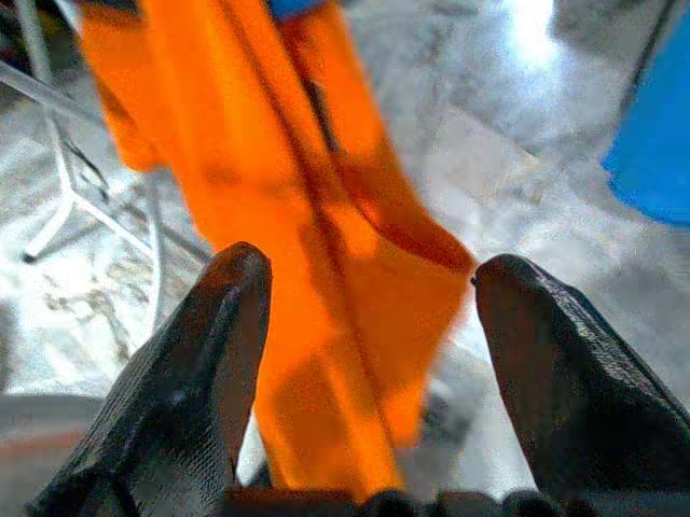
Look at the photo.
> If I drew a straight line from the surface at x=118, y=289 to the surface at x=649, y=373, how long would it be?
approximately 116.3 cm
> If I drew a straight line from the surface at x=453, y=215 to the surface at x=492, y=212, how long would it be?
approximately 8.7 cm
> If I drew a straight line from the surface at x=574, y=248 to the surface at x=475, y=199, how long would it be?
approximately 23.5 cm
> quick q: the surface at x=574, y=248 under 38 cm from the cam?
no
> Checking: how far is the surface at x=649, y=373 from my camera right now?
approximately 6.5 cm
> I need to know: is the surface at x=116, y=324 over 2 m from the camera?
no
